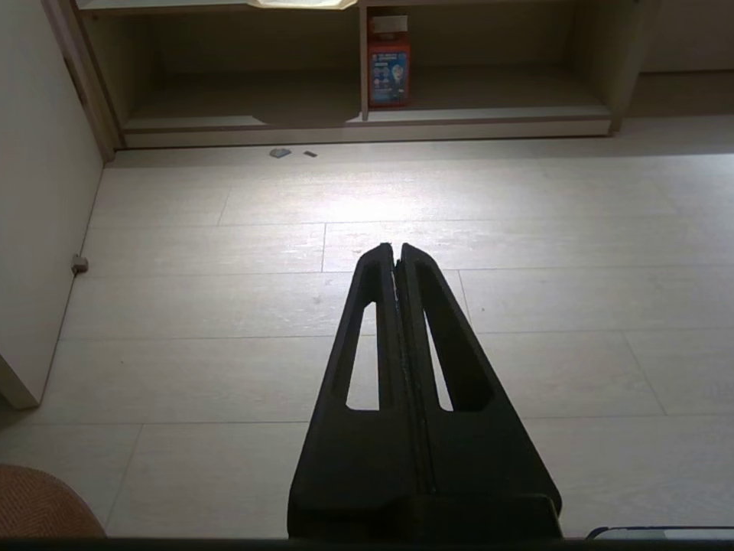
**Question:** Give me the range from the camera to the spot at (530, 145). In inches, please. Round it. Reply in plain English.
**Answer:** The spot at (530, 145) has a depth from the camera of 62 in.

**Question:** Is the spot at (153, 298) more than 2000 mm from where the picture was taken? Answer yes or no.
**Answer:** no

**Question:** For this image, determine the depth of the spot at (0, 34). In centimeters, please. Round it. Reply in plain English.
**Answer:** The spot at (0, 34) lies at roughly 100 cm from the camera.

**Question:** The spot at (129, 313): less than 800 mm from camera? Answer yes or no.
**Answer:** no

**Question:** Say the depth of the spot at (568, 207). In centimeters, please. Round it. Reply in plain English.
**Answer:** From the viewpoint of this photo, the spot at (568, 207) is 133 cm away.

